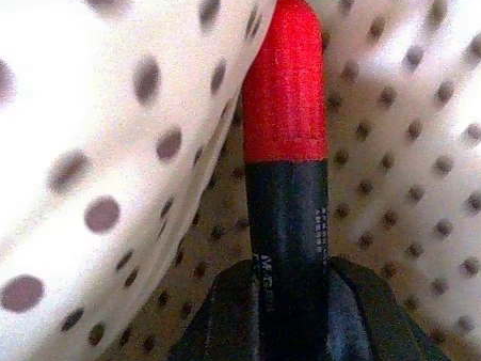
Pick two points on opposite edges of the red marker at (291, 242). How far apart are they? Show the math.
Physical span ≈ 1.6 cm
Endpoints: (252, 244), (327, 242)
Span in the image = √((327 - 252)² + (244 - 242)²) = 75 px
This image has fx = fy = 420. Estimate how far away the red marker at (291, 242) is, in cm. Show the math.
Distance = focal length × physical span / span in the image = 420 × 1.6 / 75 = 9.0 cm
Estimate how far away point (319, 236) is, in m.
0.09
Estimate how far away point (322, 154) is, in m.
0.09
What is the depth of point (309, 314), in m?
0.09
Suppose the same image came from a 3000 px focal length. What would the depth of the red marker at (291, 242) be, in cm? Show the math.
Distance = focal length × physical span / span in the image = 3000 × 1.6 / 75 = 64.0 cm
